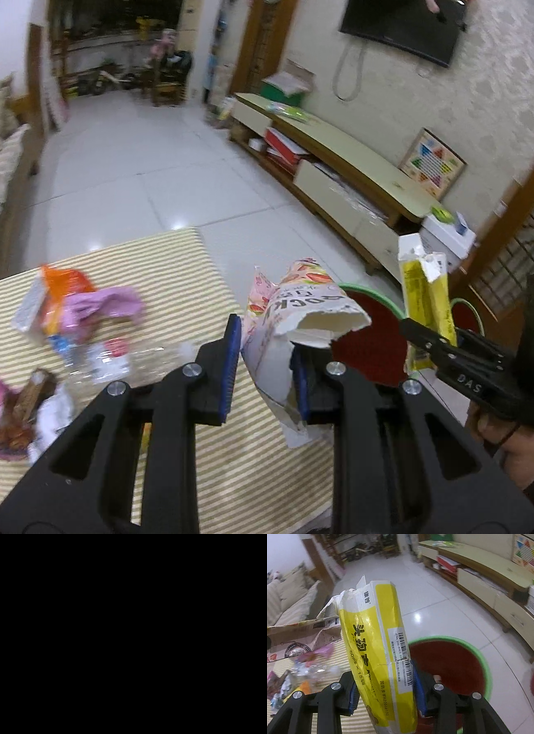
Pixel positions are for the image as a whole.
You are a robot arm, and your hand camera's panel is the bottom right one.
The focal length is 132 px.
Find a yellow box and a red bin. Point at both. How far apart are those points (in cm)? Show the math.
Yellow box: at (380, 654), depth ≈ 8.4 cm
Red bin: at (449, 665), depth ≈ 32.6 cm
Difference in the image plane ≈ 19.4 cm
Depth difference = 32.6 − 8.4 = 24.2 cm
Straight-line distance = √(difference in the image plane² + depth difference²) = √(19.4² + 24.2²) = 31.0 cm
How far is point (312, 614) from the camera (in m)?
1.18
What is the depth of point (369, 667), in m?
0.08
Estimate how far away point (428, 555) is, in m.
1.44
